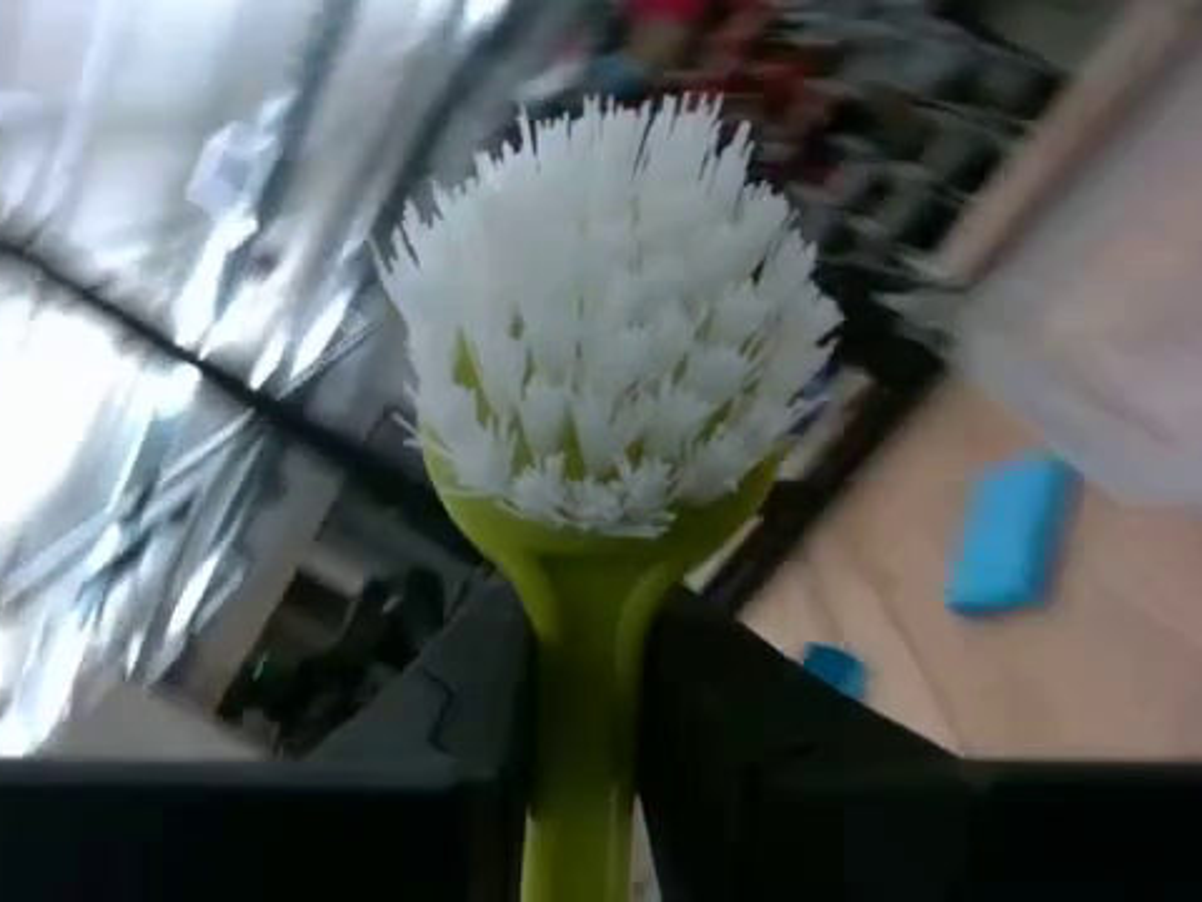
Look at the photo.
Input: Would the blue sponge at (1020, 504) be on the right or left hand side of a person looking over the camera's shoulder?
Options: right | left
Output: right
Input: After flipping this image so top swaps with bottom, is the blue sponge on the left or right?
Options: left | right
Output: right
